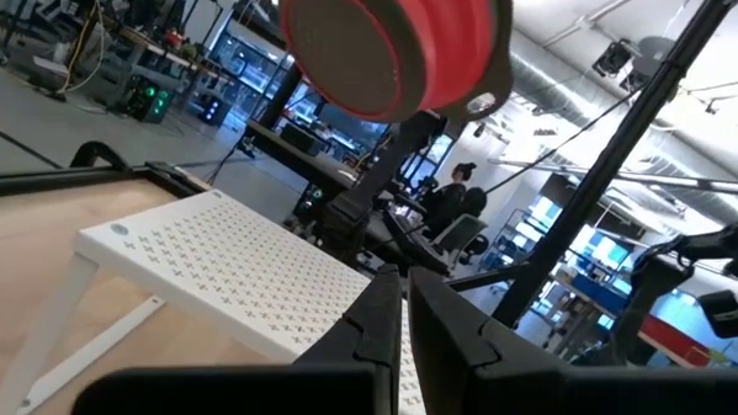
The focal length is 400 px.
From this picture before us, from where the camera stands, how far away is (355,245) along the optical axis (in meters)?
0.791

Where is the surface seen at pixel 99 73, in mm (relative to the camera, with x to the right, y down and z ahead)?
(-2684, -1336, 3906)

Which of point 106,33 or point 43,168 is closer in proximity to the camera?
point 43,168

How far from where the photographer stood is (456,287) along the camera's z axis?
77.2 cm

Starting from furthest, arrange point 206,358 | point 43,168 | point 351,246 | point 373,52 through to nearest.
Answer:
point 43,168 > point 351,246 > point 206,358 > point 373,52

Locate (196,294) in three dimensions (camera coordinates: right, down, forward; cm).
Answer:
(-9.7, 4.9, 22.1)

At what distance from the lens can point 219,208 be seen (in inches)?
14.58

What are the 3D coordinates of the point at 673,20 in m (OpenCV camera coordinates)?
(2.387, -1.470, 3.142)

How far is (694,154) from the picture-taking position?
4.198 metres

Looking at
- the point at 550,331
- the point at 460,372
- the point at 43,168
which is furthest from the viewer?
the point at 550,331

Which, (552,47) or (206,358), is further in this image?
(552,47)

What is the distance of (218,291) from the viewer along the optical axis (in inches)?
9.35

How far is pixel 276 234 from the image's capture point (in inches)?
15.49

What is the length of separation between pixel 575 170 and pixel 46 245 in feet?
16.426

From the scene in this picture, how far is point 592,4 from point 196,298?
13.908 ft

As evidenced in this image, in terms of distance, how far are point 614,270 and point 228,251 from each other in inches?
211.45

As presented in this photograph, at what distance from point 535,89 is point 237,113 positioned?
3.506 meters

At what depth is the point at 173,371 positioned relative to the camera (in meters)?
0.035

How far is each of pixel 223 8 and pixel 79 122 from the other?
224.6cm

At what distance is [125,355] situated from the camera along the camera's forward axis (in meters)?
0.332

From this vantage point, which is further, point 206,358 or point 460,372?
point 206,358

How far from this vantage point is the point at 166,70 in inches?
173.87

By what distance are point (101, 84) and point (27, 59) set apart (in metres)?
0.580
